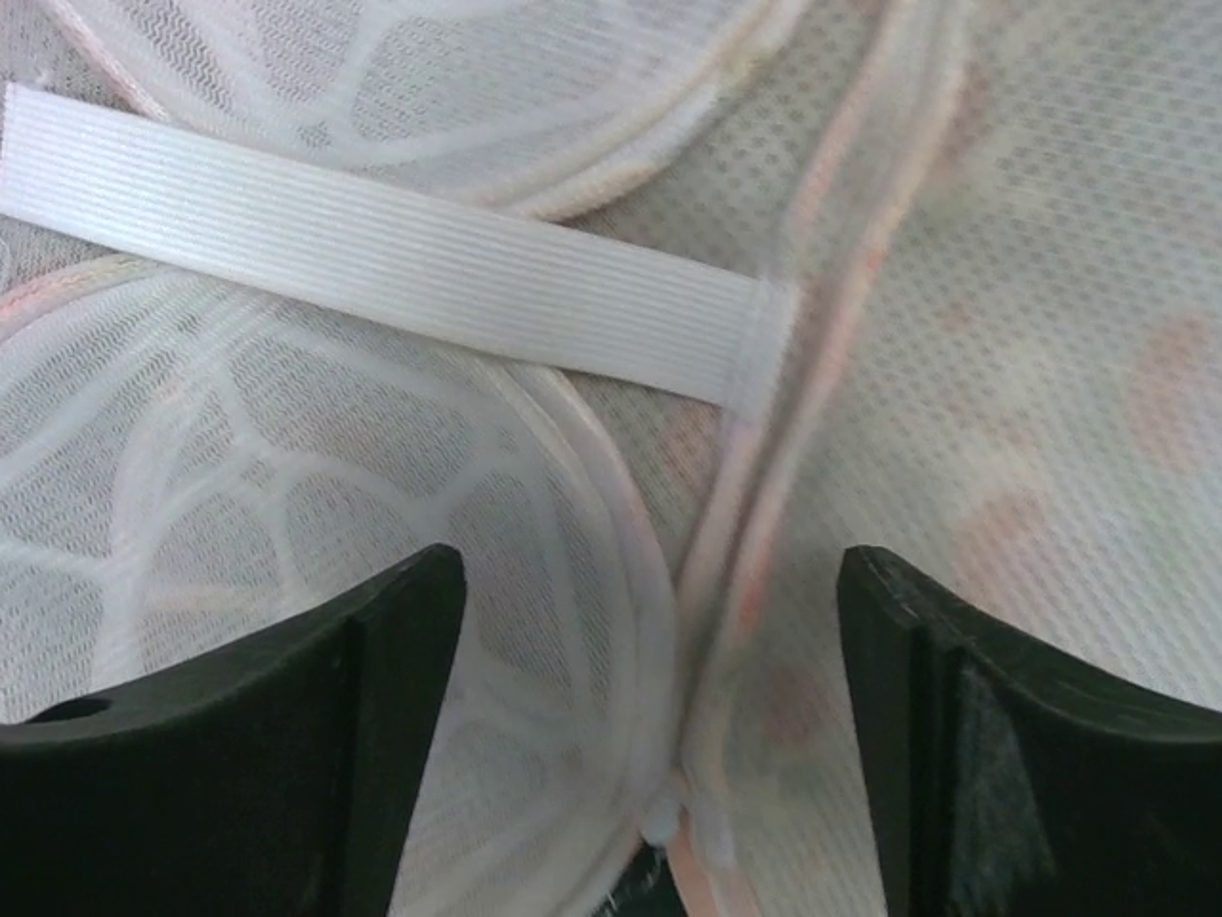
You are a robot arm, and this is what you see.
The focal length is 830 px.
The white strap measures 2.3 centimetres across.
The span of the white strap along its longest direction is 14.4 centimetres.
As far as I can tell, the bag is 15.5 centimetres from the camera.
Between the bag at (1182, 325) and the white strap at (380, 251), the distance is 14.8 centimetres.
